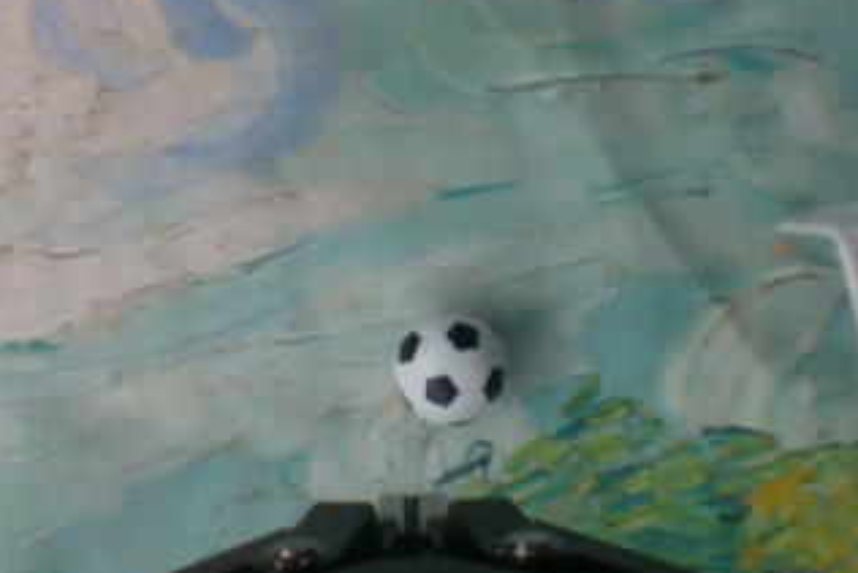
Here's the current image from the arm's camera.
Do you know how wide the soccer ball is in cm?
3.1

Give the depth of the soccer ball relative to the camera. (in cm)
36.0

